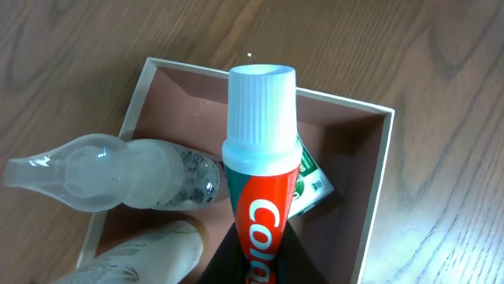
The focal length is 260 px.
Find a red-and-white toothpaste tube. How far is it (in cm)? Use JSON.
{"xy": [261, 147], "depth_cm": 5.7}
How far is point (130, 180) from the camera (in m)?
0.130
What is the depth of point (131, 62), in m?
0.308
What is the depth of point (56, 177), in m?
0.110
